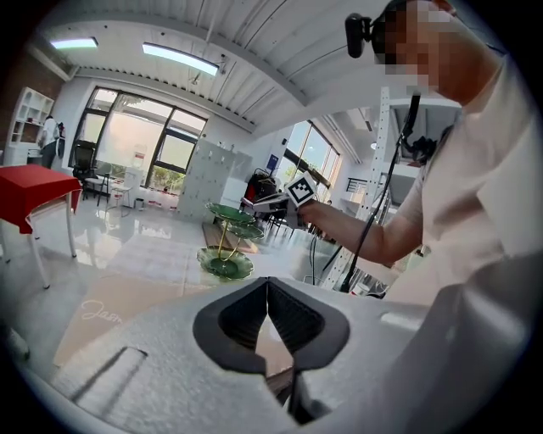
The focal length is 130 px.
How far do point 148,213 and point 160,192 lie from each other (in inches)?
21.23

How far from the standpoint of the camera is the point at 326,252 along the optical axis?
3.45 meters

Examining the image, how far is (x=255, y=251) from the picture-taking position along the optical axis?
222.6 cm

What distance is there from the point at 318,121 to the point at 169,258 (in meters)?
5.83

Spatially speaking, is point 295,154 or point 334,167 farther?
point 334,167

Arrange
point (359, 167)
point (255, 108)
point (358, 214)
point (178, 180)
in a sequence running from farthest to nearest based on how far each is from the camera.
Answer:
point (359, 167)
point (178, 180)
point (255, 108)
point (358, 214)

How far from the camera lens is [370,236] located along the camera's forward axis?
0.27m

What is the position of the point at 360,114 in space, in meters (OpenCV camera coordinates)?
(3.277, -3.632, 3.338)

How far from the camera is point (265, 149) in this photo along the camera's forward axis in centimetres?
354.7

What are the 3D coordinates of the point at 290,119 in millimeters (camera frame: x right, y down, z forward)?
(401, -1785, 2058)

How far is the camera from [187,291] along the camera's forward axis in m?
0.33

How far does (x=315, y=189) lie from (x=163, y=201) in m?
3.33

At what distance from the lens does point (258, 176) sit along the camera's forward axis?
332.2 centimetres

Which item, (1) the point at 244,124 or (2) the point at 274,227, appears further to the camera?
(2) the point at 274,227

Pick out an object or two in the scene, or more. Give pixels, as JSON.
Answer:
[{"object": "green dish stand", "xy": [226, 240]}, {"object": "red table", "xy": [34, 182]}, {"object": "tan table mat", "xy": [109, 299]}]

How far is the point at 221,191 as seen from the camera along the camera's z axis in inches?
113.16

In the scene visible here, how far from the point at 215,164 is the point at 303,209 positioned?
2841 millimetres

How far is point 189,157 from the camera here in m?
2.83
